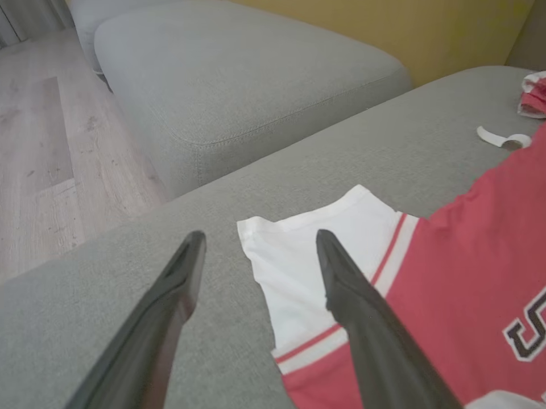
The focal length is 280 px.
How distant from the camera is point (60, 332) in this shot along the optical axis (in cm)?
20.3

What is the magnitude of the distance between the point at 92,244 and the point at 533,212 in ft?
1.39

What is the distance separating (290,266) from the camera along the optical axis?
0.23 m

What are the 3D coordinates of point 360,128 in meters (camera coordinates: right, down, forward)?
(0.118, -0.103, 0.384)

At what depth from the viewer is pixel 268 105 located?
0.49 metres

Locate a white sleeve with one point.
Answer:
(311,257)

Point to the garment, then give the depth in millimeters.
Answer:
(492, 238), 230 millimeters

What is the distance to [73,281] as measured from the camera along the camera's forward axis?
241mm

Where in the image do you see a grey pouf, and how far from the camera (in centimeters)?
(236,74), 55.0 centimeters

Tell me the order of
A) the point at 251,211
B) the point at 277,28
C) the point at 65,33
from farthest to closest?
the point at 65,33
the point at 277,28
the point at 251,211

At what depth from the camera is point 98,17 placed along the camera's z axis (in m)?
1.18

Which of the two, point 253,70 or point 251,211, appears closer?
point 251,211

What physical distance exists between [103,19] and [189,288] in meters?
1.53

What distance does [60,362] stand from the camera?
0.19 meters

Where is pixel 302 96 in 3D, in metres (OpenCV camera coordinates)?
(0.053, -0.197, 0.515)

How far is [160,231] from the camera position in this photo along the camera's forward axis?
277 mm

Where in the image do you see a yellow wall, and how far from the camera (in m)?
(435, 28), 0.596 m

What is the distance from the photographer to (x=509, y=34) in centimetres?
65.6

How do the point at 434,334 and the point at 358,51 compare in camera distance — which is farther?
the point at 358,51

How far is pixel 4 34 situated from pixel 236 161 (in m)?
3.26

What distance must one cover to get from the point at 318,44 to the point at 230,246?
593 mm
